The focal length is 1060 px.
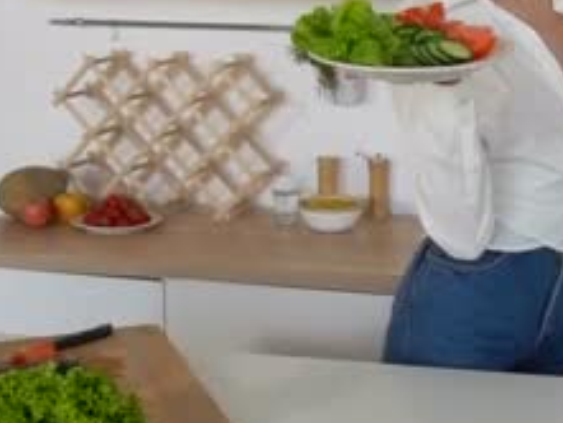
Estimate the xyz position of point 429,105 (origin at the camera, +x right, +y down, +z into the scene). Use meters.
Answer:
(0.16, -0.11, 1.13)

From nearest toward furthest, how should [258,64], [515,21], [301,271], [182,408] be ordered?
[182,408] → [515,21] → [301,271] → [258,64]

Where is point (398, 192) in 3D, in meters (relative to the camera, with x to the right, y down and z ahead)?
(0.27, -0.04, 2.44)

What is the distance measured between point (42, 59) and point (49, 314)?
2.46 feet

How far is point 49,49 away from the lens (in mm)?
2660

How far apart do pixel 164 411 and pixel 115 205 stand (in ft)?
4.32

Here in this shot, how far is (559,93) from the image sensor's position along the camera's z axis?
1300mm

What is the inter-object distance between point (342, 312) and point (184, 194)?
0.69 metres

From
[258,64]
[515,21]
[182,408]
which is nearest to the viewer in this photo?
[182,408]

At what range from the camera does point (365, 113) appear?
96.1 inches

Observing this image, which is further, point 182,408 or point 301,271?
point 301,271

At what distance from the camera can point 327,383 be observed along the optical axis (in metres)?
1.17

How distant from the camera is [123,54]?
2560mm

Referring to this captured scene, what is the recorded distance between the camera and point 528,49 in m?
1.29

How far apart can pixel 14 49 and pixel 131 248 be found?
76cm

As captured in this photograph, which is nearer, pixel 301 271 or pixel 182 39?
pixel 301 271

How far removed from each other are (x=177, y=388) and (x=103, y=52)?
1.61 metres

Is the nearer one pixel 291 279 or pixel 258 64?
pixel 291 279

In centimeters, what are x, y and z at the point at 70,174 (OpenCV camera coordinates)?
(-48, -9, 258)

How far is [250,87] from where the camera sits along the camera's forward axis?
250 centimetres

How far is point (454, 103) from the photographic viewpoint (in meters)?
1.12

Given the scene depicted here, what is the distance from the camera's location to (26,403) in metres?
0.96

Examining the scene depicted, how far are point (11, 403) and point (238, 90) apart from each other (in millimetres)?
1600
